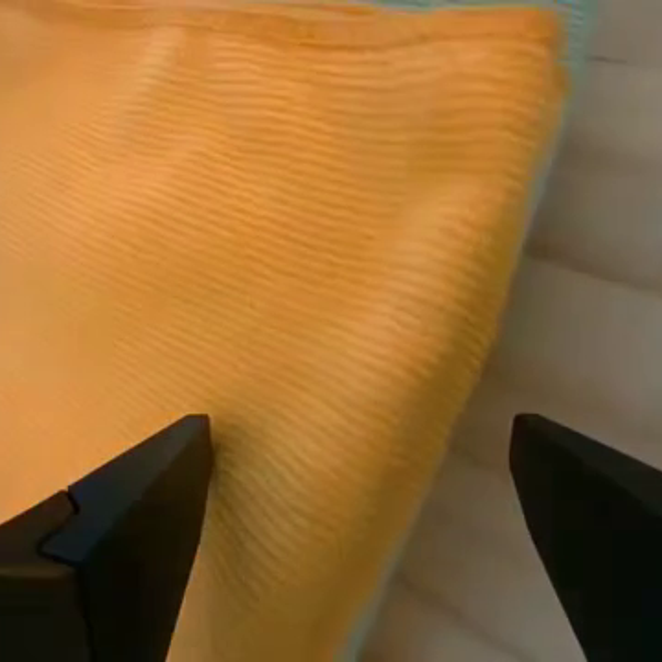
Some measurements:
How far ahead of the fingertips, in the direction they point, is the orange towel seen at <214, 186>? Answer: roughly 3.0 cm
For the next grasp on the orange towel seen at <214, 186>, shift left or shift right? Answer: left
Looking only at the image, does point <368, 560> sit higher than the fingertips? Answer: no
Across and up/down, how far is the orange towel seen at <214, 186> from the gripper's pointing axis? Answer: left by 3.2 cm / up by 4.1 cm
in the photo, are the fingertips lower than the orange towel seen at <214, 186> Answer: yes
